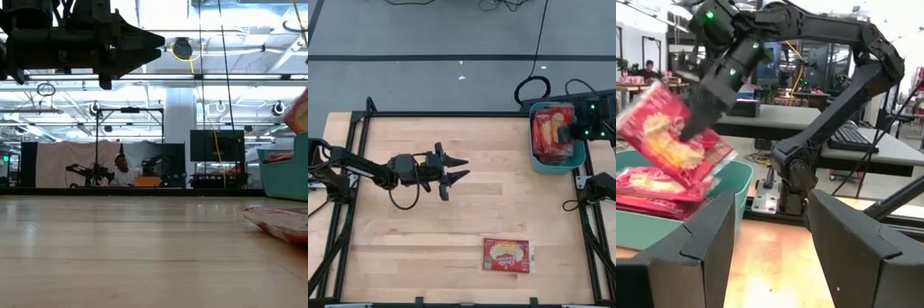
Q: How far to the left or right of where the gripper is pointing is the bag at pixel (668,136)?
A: 12.7 cm left
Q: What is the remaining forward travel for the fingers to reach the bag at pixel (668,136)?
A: 30.4 cm
